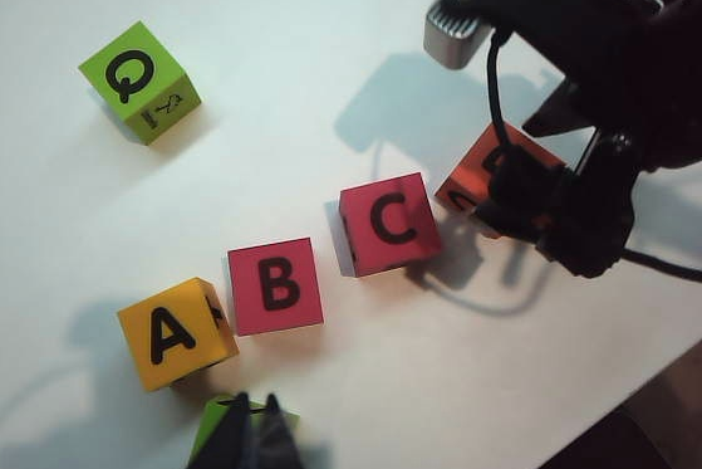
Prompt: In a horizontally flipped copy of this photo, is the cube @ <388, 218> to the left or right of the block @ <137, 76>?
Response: Left.

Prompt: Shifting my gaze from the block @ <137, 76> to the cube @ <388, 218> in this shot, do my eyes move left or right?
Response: Right.

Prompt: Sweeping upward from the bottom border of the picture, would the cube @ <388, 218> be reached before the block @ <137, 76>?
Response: Yes.

